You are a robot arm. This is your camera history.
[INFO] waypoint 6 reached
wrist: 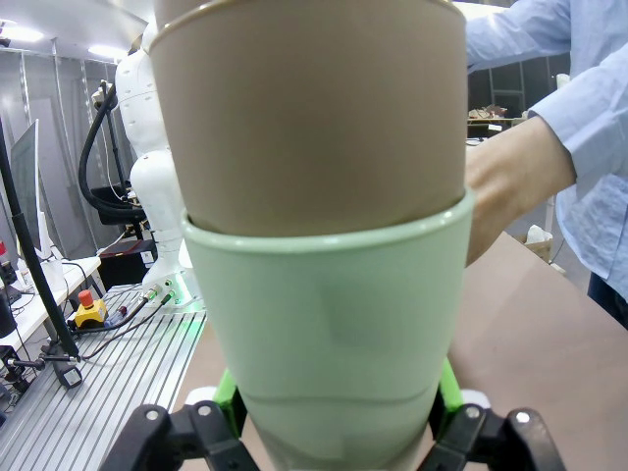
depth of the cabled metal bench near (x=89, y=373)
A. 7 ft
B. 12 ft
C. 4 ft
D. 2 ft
D

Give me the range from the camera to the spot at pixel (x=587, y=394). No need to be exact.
1 ft.

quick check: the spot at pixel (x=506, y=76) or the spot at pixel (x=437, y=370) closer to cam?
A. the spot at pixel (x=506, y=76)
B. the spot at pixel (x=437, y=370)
B

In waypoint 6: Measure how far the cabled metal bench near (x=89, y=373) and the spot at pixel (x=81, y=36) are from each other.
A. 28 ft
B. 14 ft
B

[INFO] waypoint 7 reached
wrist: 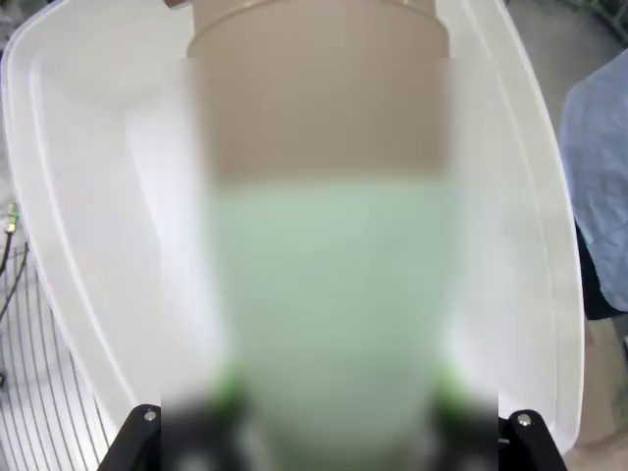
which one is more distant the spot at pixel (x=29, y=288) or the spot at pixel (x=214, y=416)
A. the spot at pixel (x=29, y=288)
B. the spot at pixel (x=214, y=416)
A

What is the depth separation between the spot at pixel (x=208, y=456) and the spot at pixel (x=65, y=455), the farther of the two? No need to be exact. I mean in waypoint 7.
1 ft.

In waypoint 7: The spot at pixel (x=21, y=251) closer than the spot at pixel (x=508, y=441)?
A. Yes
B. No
B

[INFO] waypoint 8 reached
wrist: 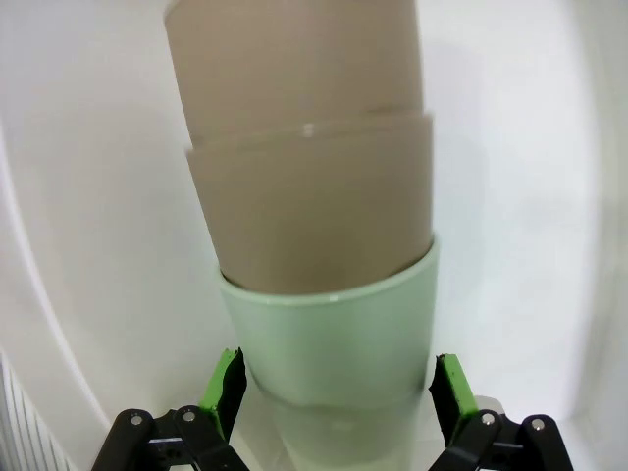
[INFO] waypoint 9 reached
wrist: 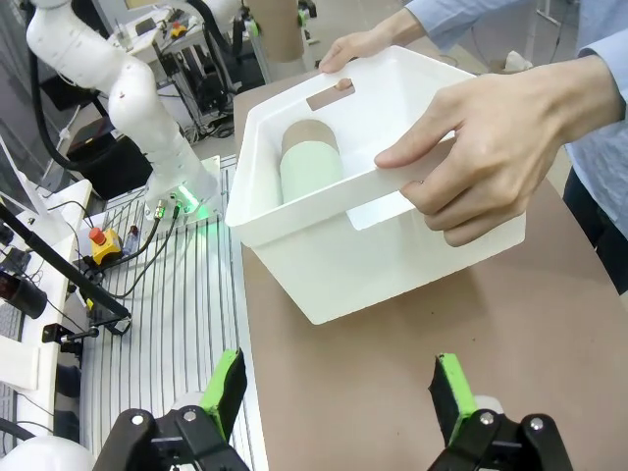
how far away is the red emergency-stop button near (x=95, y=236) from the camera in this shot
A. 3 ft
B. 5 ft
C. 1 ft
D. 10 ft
A

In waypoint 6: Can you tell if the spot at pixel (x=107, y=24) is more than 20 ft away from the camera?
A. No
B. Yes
A

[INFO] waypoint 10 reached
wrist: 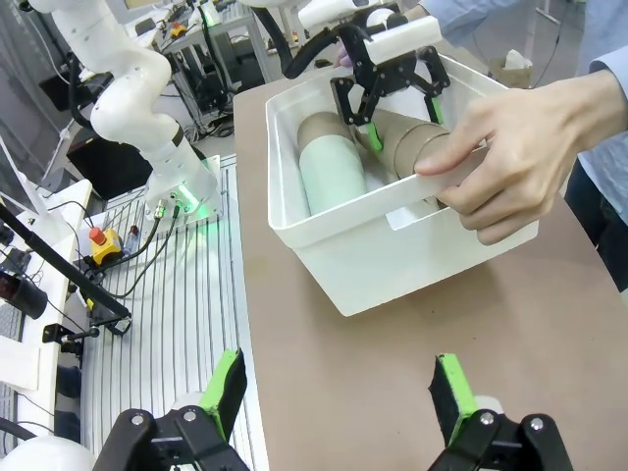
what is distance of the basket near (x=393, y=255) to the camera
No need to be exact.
1 ft.

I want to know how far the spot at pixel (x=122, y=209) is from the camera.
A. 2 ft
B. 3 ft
B

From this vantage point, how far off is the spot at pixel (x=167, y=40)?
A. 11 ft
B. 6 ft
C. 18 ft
B

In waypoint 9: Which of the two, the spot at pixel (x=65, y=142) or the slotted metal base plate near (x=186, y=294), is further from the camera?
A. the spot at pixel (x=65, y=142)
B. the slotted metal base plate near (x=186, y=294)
A

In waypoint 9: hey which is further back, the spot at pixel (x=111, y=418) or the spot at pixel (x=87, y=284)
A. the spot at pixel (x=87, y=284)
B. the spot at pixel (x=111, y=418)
B

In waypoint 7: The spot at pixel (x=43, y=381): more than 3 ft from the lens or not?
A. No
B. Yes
A

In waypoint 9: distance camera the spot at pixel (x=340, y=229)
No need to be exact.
1 ft.

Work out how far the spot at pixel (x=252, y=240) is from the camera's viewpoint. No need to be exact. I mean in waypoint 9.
1 ft.

